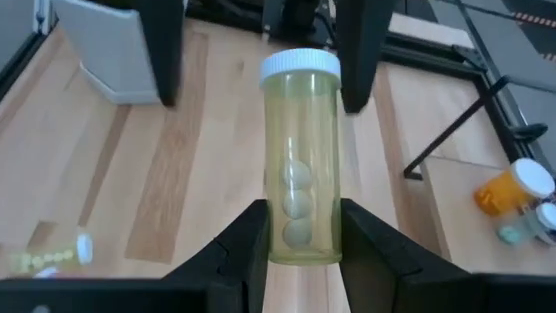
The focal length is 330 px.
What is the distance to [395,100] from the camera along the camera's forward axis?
1.812 feet

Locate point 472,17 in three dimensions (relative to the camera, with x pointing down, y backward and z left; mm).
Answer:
(-1220, -2875, -1704)

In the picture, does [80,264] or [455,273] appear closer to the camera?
[455,273]

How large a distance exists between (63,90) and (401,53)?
1.823 feet

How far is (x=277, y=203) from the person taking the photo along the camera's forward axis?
96 mm

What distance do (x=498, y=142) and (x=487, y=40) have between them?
269.3cm

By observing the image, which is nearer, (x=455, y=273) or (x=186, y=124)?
(x=455, y=273)

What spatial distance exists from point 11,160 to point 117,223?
0.137m

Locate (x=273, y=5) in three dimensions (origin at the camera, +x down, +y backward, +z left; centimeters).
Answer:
(-27.0, -57.9, 0.8)

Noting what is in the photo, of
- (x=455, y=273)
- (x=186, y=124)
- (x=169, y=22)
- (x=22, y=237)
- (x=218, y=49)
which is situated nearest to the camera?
(x=455, y=273)

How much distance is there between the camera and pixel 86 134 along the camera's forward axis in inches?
14.72

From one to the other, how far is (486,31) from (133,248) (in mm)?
3345

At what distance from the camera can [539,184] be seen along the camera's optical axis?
0.347 meters

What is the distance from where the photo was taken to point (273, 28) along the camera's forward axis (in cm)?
54.7

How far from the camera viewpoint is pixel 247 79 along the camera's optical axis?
49.5cm

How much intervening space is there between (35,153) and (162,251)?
7.16 inches

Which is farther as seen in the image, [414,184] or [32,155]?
[414,184]

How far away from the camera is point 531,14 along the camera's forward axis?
3.222 m

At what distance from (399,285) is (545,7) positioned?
4.583m

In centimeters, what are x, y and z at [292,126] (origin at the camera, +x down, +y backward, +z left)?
(-0.9, -9.6, -0.4)

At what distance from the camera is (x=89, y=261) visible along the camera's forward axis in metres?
0.300

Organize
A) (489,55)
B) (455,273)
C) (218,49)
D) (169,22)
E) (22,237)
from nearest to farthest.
(455,273)
(169,22)
(22,237)
(218,49)
(489,55)

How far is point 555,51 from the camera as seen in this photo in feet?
9.521
